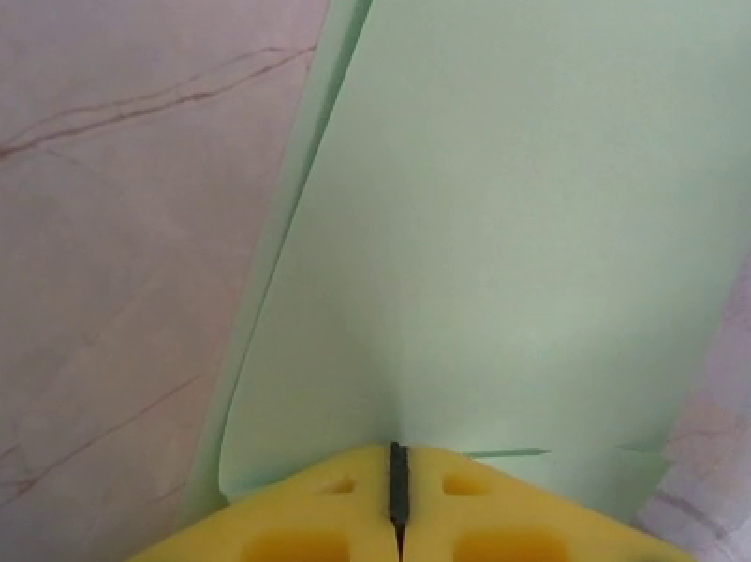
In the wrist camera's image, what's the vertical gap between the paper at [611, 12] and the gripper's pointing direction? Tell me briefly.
2.1 in up.
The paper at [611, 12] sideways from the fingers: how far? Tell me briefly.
I'd say 1.1 in right.
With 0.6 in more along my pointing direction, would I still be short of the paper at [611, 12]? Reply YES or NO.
YES
